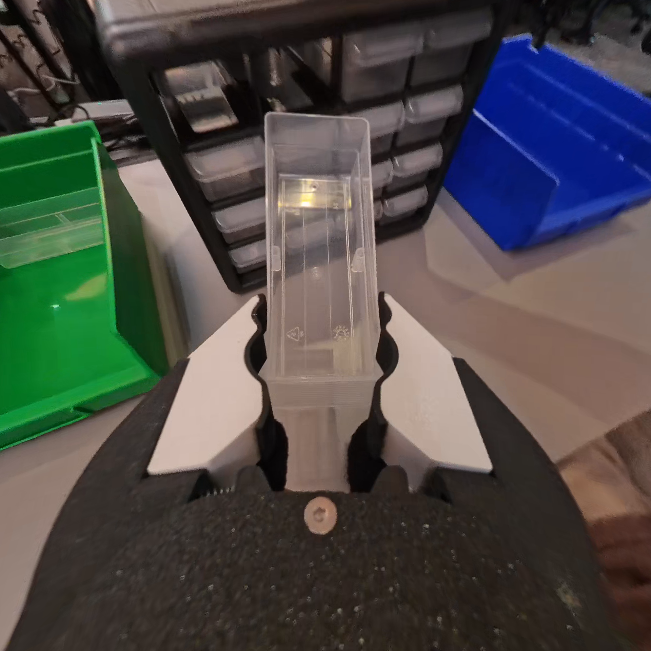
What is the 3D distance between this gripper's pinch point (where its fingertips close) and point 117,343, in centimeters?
25.7

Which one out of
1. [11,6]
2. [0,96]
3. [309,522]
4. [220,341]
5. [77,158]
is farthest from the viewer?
[11,6]

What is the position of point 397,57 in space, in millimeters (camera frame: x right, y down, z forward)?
(49, -183, 187)

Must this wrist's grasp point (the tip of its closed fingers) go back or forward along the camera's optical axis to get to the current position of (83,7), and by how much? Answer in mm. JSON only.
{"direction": "forward", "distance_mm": 957}

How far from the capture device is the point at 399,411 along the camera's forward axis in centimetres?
7.4

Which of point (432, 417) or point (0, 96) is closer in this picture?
point (432, 417)

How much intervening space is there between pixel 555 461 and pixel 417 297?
195mm

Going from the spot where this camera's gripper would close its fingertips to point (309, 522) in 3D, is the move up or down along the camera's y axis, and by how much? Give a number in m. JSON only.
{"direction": "down", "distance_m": 0.050}

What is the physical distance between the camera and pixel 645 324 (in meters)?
0.30

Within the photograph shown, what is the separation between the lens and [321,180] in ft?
0.59

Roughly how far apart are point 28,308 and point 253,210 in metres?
0.29

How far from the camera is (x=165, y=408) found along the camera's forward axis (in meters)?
0.07

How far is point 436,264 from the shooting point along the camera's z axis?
0.34 meters

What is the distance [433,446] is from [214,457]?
0.169 feet

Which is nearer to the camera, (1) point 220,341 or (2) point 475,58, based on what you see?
(1) point 220,341

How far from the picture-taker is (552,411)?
0.848 feet

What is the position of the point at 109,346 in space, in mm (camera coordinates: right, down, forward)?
(-225, 22, 284)

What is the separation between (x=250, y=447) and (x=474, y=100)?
0.32m

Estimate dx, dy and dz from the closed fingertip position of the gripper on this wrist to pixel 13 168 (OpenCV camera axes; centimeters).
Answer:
(-34.0, -15.6, 14.5)

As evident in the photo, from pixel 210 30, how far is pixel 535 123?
0.51 meters

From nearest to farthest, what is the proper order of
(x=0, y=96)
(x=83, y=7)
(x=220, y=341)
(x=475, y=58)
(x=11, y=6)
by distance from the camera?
(x=220, y=341) < (x=475, y=58) < (x=0, y=96) < (x=83, y=7) < (x=11, y=6)

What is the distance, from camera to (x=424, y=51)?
198 millimetres

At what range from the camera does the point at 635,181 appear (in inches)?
13.72

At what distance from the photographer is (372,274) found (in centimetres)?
14.3

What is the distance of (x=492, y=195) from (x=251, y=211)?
0.948 ft

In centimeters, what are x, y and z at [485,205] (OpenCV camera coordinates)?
(20.3, -15.3, 34.7)

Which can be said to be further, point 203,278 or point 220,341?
point 203,278
